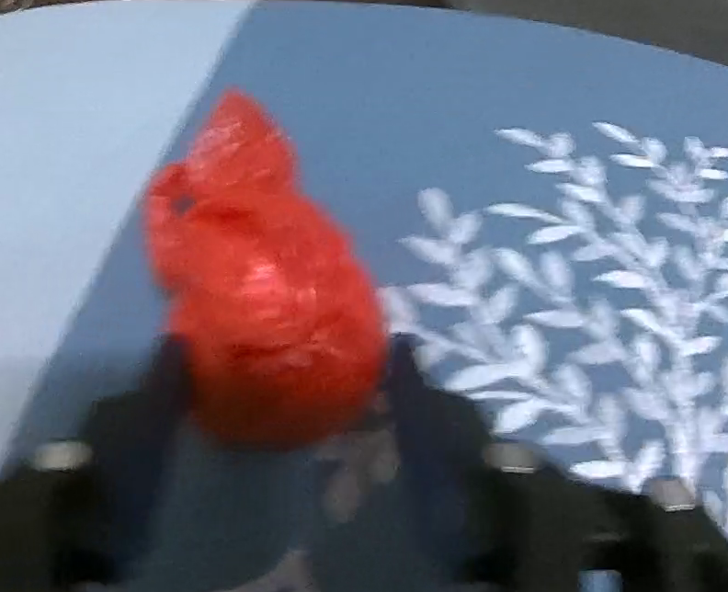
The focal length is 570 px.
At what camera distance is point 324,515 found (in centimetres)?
12.0

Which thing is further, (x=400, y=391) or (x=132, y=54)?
(x=132, y=54)

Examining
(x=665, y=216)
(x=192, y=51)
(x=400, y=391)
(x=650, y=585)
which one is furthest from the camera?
(x=192, y=51)

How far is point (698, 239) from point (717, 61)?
44.7 centimetres

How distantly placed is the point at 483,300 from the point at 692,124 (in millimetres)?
124

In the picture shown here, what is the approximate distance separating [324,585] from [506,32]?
8.47 inches

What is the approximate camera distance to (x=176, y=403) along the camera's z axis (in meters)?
0.10

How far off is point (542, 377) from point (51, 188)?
171mm

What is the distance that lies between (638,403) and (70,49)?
0.27 meters

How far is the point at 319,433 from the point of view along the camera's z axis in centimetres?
12.1

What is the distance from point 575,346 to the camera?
0.464 feet

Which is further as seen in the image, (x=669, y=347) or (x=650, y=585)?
(x=669, y=347)

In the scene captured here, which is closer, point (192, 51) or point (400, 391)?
point (400, 391)

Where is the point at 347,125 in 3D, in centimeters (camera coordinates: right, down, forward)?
(-0.5, -5.8, 18.7)

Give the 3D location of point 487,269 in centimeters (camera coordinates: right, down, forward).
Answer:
(3.5, -0.7, 15.5)

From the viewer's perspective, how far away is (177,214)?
0.12 m

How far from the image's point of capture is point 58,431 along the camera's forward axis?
129 mm

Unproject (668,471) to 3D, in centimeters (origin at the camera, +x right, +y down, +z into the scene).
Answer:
(7.7, 4.6, 12.1)

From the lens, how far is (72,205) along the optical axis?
0.17 meters

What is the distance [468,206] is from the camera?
0.547 feet

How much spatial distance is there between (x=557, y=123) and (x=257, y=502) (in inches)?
6.13

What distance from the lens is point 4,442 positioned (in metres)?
0.13

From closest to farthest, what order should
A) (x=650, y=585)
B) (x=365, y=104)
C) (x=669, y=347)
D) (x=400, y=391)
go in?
(x=650, y=585), (x=400, y=391), (x=669, y=347), (x=365, y=104)
